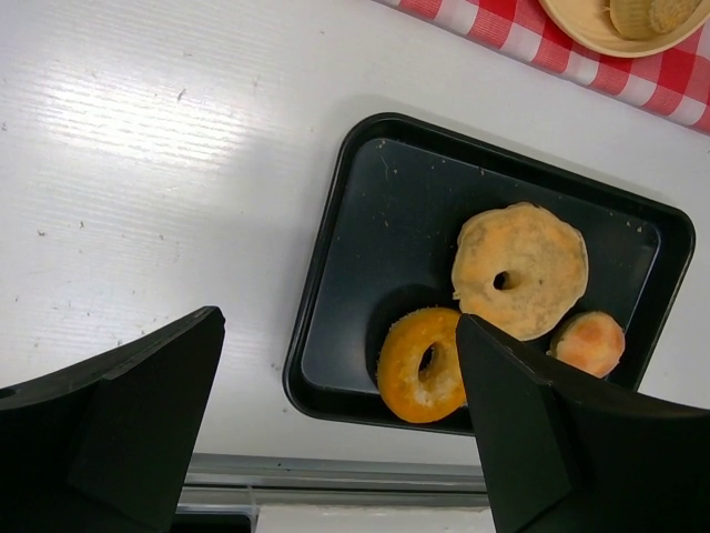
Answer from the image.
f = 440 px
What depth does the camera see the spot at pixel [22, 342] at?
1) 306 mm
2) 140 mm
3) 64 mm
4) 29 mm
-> 1
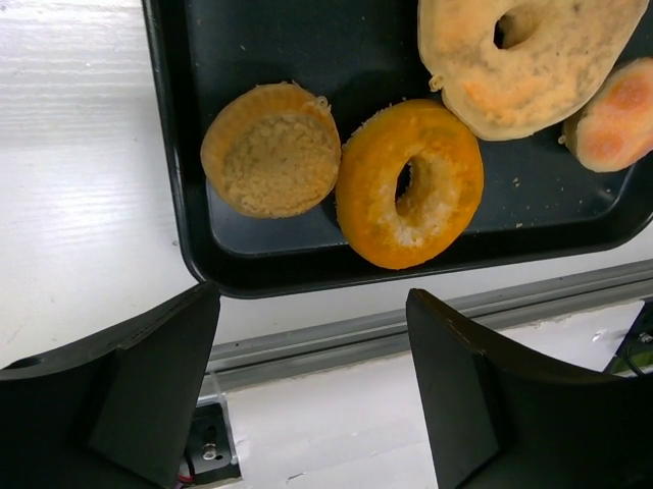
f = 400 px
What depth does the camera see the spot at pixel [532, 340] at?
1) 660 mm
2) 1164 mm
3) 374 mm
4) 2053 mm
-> 3
